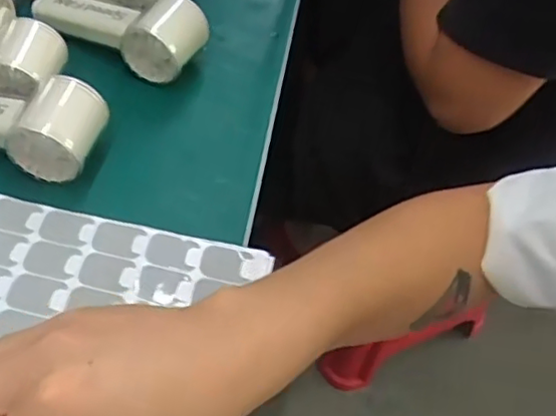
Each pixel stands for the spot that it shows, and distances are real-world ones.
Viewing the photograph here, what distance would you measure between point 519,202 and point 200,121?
254 millimetres

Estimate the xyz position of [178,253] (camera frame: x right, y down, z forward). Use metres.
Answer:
(-0.067, 0.030, 0.408)

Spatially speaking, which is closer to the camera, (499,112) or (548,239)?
(548,239)

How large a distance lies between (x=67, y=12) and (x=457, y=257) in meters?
0.38

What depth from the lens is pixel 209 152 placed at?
0.48 m

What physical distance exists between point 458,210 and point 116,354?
23.0cm

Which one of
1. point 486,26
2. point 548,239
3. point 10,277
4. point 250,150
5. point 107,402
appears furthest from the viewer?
point 486,26

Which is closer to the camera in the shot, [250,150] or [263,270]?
[263,270]

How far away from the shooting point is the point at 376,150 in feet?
2.41

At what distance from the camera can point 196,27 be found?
1.629 feet

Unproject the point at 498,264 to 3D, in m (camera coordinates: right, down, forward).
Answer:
(0.120, 0.030, 0.360)

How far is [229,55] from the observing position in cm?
56.2

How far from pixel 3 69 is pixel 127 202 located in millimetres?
134

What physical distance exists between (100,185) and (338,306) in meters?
0.24

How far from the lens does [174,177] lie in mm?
467

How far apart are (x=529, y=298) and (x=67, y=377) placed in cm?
25.5

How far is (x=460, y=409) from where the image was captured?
112.5 centimetres

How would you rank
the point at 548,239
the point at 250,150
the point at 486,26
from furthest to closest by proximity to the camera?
the point at 486,26
the point at 250,150
the point at 548,239

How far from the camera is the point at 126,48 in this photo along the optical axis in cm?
49.7

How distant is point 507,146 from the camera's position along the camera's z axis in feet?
2.20

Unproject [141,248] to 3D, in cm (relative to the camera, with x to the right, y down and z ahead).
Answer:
(-9.1, 2.7, 40.5)

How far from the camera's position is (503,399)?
1.11 metres

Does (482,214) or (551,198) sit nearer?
(551,198)
